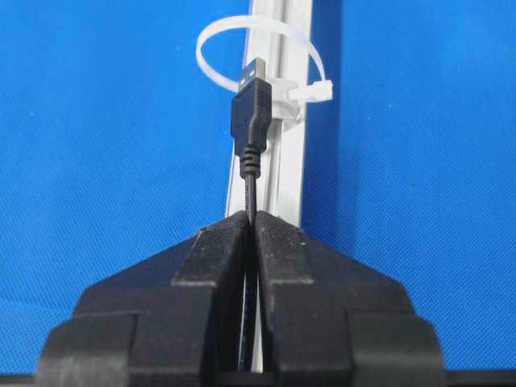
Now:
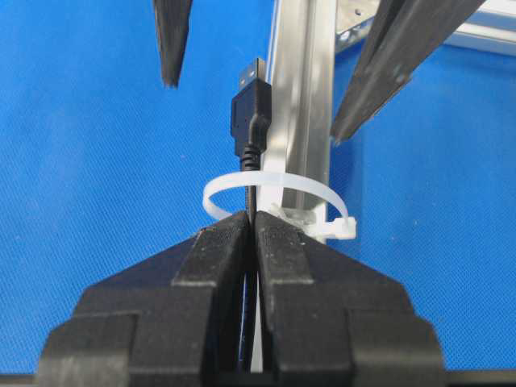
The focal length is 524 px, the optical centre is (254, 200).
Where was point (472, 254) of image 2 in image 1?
[441, 131]
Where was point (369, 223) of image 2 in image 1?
[348, 105]
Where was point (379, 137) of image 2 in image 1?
[357, 33]
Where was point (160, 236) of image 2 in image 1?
[161, 113]
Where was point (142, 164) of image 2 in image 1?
[143, 54]
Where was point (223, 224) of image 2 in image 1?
on the gripper
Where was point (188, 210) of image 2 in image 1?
[185, 92]
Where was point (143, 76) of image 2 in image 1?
out of view
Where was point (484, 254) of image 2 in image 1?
[451, 131]
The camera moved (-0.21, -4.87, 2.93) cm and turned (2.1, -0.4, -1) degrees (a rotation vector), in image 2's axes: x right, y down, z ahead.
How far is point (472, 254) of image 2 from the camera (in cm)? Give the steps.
Same point in image 1: (441, 131)
Lens distortion: small
With the camera's turn undone = (441, 131) rotated by (-2.1, 0.4, 1) degrees = (445, 154)
Shift in y = 154 − 254 = -100 px
Pixels from centre = 154 − 200 = -46 px
Depth = (focal length × move down − pixels from centre × move ahead) ÷ shift = (524 × (-4.87) − (-46) × 2.93) ÷ (-100) = (-2551.88 − (-134.78)) ÷ (-100) = -2417.1 ÷ (-100) = 24.2 cm
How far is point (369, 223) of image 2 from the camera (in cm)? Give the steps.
Same point in image 1: (348, 105)
Lens distortion: small
With the camera's turn undone = (348, 105) rotated by (-2.1, 0.4, 1) degrees = (353, 126)
Shift in y = 126 − 223 = -97 px
Pixels from centre = 126 − 200 = -74 px
Depth = (focal length × move down − pixels from centre × move ahead) ÷ shift = (524 × (-4.87) − (-74) × 2.93) ÷ (-97) = (-2551.88 − (-216.82)) ÷ (-97) = -2335.06 ÷ (-97) = 24.1 cm
